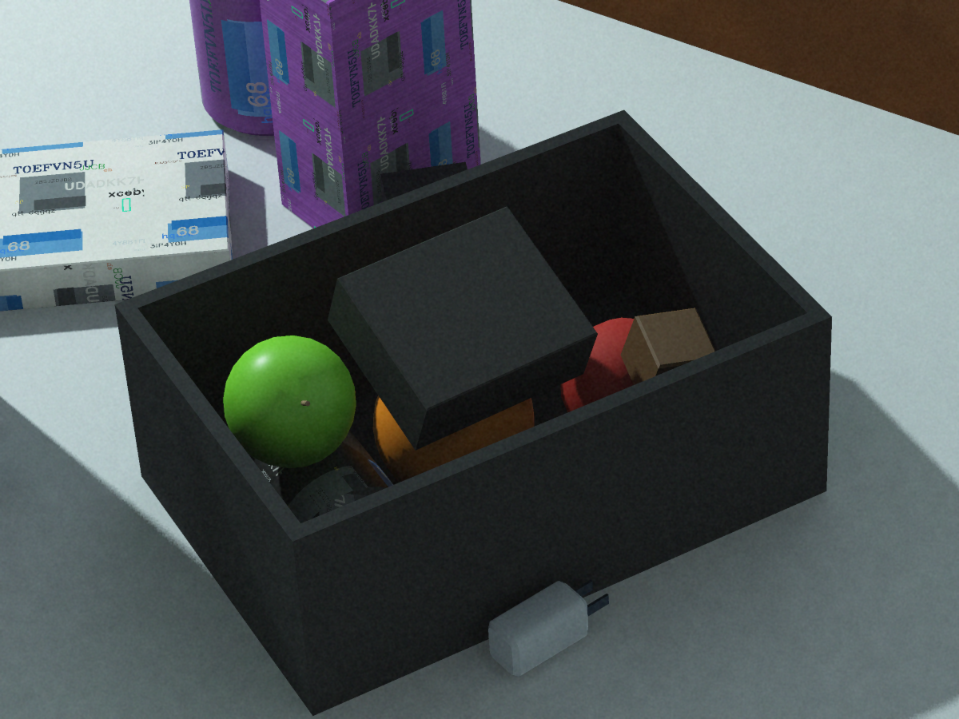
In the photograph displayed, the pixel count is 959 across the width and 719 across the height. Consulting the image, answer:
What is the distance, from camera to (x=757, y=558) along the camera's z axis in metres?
1.703

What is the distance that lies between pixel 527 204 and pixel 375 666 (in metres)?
0.285

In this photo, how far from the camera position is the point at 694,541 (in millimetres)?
1706

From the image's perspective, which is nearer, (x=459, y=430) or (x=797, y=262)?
(x=459, y=430)

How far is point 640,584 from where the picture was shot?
1.693 metres

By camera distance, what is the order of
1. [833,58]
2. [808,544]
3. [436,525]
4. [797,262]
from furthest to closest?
[833,58]
[797,262]
[808,544]
[436,525]

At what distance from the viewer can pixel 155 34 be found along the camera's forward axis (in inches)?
81.40

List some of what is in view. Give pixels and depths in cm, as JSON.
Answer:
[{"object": "plug", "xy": [542, 626], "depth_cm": 163.9}]

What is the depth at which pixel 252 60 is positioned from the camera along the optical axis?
1941 mm

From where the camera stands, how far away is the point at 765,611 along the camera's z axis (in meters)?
1.675

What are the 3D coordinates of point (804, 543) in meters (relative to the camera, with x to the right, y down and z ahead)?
(0.166, 0.094, 1.710)

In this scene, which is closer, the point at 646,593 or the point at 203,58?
the point at 646,593

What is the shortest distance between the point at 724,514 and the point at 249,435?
25.1 cm

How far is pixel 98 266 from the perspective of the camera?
186.0 cm

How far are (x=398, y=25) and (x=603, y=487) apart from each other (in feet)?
1.052

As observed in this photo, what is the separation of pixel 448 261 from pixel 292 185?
10.10 inches

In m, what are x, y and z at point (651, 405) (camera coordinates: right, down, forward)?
(0.084, 0.022, 1.629)

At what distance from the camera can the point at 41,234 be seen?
1878 mm
